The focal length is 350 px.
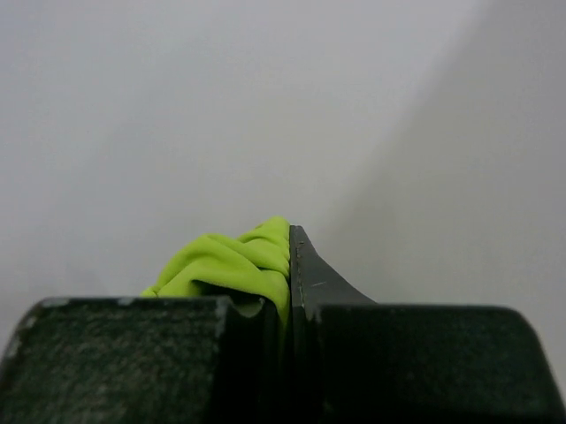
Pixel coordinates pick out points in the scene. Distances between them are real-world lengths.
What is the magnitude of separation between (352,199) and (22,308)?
1.417 feet

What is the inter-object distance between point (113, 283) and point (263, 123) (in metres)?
0.269

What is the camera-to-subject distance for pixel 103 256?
395 millimetres

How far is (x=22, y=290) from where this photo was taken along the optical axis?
0.412 m

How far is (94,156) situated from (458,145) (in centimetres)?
37.5

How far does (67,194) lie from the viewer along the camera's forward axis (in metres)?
0.369

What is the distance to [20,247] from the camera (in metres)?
0.389

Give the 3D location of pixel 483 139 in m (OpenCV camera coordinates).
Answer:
(0.198, -0.050, 0.353)

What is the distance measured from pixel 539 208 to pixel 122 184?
17.98 inches

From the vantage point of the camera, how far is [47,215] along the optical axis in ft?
1.233

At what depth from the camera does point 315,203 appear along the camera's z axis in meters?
0.371

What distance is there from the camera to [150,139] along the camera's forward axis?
352mm

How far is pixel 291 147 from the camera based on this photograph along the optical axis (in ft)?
1.157

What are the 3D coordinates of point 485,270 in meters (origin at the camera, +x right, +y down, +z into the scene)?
(0.240, 0.101, 0.413)
